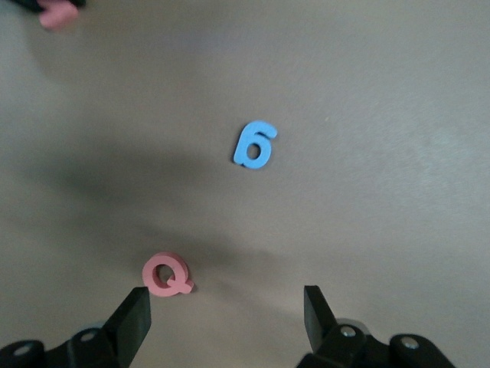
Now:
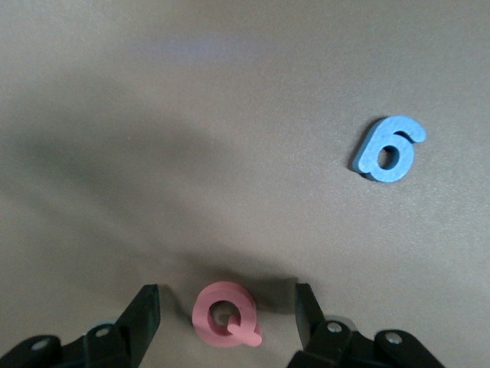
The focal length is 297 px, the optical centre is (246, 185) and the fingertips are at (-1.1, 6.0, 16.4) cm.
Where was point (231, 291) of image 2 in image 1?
[165, 256]
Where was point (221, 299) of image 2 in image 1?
[159, 263]
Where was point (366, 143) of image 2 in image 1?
[237, 143]
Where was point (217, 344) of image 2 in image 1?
[161, 294]
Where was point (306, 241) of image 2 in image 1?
[210, 215]
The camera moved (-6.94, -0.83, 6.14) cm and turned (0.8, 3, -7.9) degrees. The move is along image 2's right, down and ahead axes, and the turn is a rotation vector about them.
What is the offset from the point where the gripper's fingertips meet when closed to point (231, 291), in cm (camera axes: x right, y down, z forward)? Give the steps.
Match in image 1: (165, 256)
Lens distortion: small
Corrected for the turn = (165, 256) rotated by (-0.8, -3, 7.9) degrees = (138, 248)
Shift in x = 138 - 231 = -93 px
Pixels from centre = 138 - 246 = -108 px
Depth = (focal length * move right - pixels from centre * move ahead) / shift = (297 * (-6.94) - (-108) * 6.14) / (-93) = (-2061.18 - (-663.12)) / (-93) = -1398.06 / (-93) = 15.0 cm
Right of the camera = (x - centre x) * depth / focal length = (231 - 246) * 15.0 / 297 = -0.8 cm
Down from the camera = (y - centre y) * depth / focal length = (291 - 185) * 15.0 / 297 = 5.4 cm
From the fingertips = (right, down, depth) - fingertips = (-0.8, 5.4, 15.0) - (-1.1, 6.0, 16.4) = (0.3, -0.6, -1.4) cm
If I closed now, would that point be between the fingertips? yes
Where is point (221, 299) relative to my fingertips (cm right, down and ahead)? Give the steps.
Match in image 1: (159, 263)
Lens distortion: small
Corrected for the turn = (159, 263) rotated by (-0.8, -3, 7.9) degrees = (131, 255)
Shift in x = 131 - 221 = -90 px
Pixels from centre = 131 - 246 = -115 px
Depth = (focal length * move right - pixels from centre * move ahead) / shift = (297 * (-6.94) - (-115) * 6.14) / (-90) = (-2061.18 - (-706.1)) / (-90) = -1355.08 / (-90) = 15.1 cm
Right of the camera = (x - centre x) * depth / focal length = (221 - 246) * 15.1 / 297 = -1.3 cm
Down from the camera = (y - centre y) * depth / focal length = (299 - 185) * 15.1 / 297 = 5.8 cm
From the fingertips = (right, down, depth) - fingertips = (-1.3, 5.8, 15.1) - (-1.1, 6.0, 16.4) = (-0.2, -0.2, -1.3) cm
If I closed now, would that point be between the fingertips? yes
